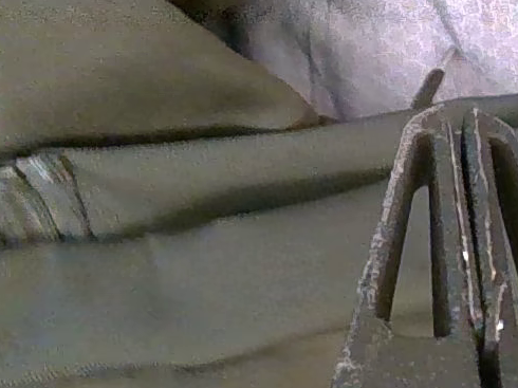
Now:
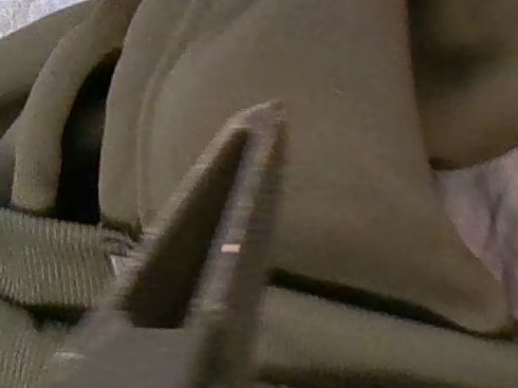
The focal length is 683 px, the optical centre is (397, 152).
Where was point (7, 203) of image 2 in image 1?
out of view
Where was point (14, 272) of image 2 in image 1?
out of view
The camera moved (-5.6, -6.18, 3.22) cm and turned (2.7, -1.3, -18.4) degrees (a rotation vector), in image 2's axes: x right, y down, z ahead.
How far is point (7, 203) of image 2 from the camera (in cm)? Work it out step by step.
Same point in image 1: out of view, so can't triangulate
Estimated depth ~ 22.0 cm
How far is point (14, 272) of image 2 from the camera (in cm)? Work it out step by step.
Same point in image 1: out of view, so can't triangulate
Estimated depth ~ 21.8 cm
